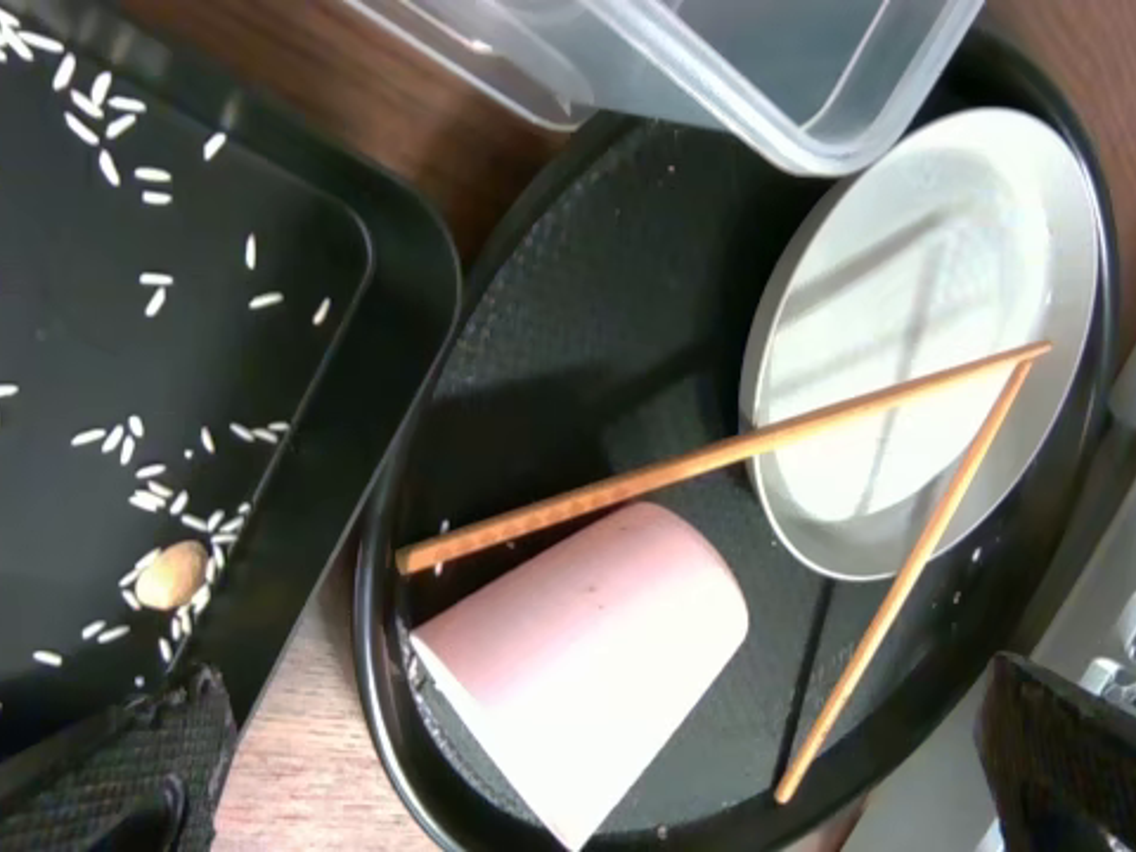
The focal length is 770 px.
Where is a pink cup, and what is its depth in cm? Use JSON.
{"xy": [573, 659], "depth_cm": 20.3}
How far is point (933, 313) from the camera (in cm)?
31.2
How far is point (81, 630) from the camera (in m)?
0.194
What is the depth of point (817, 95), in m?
0.135
